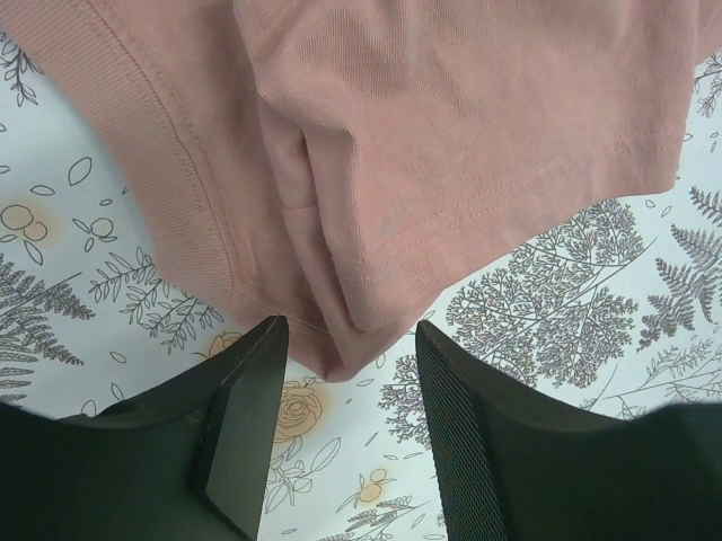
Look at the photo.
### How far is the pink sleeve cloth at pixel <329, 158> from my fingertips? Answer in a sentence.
From the end effector fingertips to the pink sleeve cloth at pixel <329, 158> it is 57 millimeters.

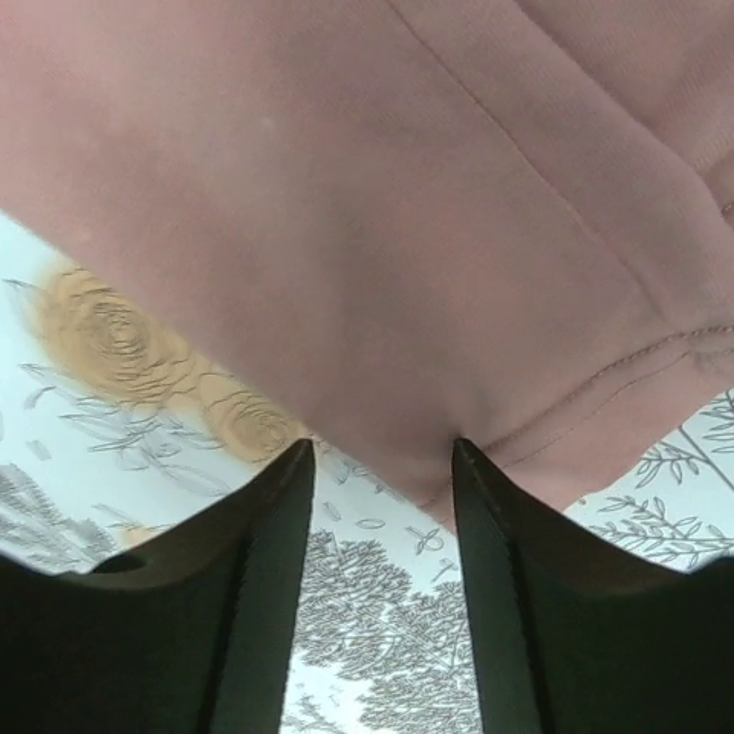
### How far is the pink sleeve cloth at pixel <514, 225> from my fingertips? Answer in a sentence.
From the end effector fingertips to the pink sleeve cloth at pixel <514, 225> it is 63 millimeters.

